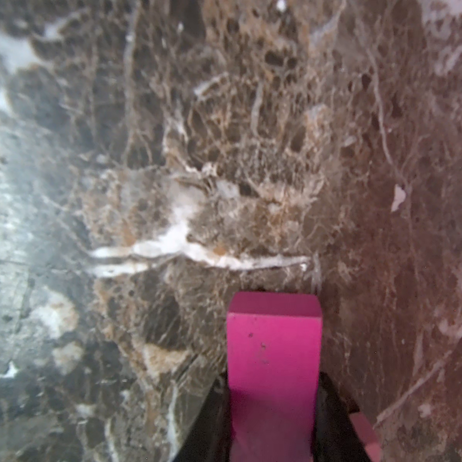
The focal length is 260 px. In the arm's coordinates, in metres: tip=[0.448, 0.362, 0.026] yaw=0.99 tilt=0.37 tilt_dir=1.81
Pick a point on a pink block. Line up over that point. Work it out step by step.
Pink block: at (275, 323)
Where the gripper would land: (270, 385)
Gap right in the image: about -0.001 m
Gap up in the image: about 0.029 m
Image right, in the arm's axes = (cos(yaw), sin(yaw)) = (cos(0.99), sin(0.99)) = (0.549, 0.836)
Image up, in the arm's axes = (-sin(yaw), cos(yaw)) = (-0.836, 0.549)
Move = gap right * image right + gap up * image up = -0.001 * (0.549, 0.836) + 0.029 * (-0.836, 0.549) = (-0.025, 0.015) m
Goal = tip + move = (0.448, 0.362) + (-0.025, 0.015) = (0.423, 0.377) m
Length of the move = sqrt((-0.025)^2 + 0.015^2) = 0.029 m
Lined up already (within 0.02 m)? 0.029 >= 0.02, so no
